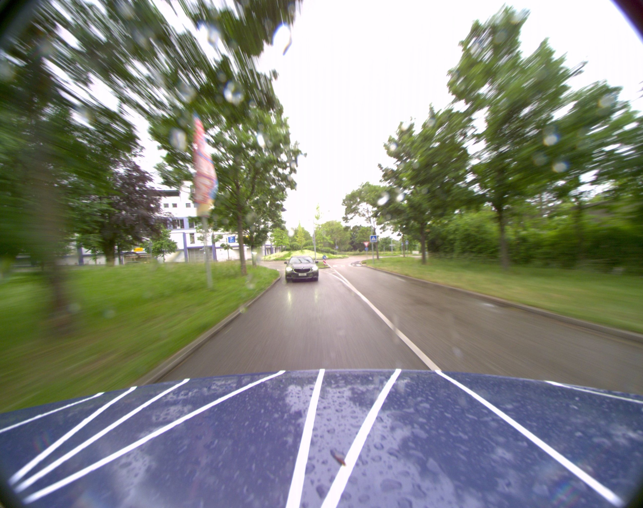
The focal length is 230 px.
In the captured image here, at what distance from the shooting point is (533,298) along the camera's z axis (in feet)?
20.0

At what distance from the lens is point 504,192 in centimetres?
824

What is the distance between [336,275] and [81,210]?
767 inches

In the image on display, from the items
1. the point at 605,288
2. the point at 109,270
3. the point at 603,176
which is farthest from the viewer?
the point at 603,176

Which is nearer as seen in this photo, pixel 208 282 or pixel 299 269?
pixel 208 282

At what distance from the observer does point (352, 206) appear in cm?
3175

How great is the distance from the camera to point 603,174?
10424mm

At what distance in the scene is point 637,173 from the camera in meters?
9.64

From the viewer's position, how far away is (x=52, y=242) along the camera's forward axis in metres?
3.32

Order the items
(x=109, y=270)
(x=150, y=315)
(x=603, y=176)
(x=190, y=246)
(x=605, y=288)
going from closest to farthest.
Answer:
1. (x=150, y=315)
2. (x=605, y=288)
3. (x=109, y=270)
4. (x=603, y=176)
5. (x=190, y=246)

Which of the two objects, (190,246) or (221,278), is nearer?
(221,278)

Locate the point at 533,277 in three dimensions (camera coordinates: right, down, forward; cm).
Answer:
(877, 87, 938)

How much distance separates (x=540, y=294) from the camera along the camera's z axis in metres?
6.32

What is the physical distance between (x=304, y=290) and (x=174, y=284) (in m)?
5.08

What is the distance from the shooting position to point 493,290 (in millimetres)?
7447

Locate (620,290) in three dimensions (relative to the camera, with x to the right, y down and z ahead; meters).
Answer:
(8.42, 0.97, 6.40)

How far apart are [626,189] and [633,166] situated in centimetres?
311

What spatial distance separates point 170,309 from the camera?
625 cm

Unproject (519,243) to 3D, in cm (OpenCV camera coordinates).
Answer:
(1499, -101, 1717)

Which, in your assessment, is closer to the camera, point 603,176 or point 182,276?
point 182,276

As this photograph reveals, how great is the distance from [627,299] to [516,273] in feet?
16.1

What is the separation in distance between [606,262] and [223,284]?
20.1 meters

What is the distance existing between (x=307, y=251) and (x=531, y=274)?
37.8 metres
